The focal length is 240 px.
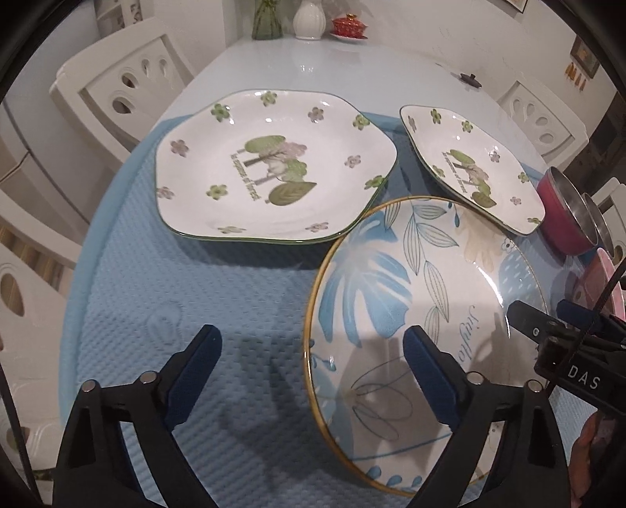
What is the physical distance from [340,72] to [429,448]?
505 mm

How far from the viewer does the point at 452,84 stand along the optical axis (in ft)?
1.345

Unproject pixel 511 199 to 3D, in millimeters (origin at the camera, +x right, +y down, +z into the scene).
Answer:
(234, -72, 199)

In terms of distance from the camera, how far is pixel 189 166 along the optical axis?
6.73 inches

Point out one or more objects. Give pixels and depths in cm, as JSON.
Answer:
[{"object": "white table", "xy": [351, 70], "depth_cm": 34.2}, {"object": "large white flowered plate", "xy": [274, 167], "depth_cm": 18.5}, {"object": "blue mat", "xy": [164, 297], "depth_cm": 13.7}]

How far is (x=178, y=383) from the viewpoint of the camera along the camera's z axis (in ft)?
0.215

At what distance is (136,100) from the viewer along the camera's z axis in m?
0.264

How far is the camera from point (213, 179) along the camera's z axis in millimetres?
177

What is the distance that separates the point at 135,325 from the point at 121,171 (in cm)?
17.3

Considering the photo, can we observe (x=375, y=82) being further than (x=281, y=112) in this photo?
Yes

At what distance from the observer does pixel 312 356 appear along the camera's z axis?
10.5cm

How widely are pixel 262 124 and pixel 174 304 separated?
0.184 metres

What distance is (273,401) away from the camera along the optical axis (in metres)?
0.118

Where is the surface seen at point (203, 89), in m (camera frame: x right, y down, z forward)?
(-0.173, -0.276, 0.285)

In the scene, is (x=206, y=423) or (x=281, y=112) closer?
(x=206, y=423)

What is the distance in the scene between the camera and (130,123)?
26.2cm

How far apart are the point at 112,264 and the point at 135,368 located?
85 mm

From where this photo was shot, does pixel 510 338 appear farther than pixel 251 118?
No
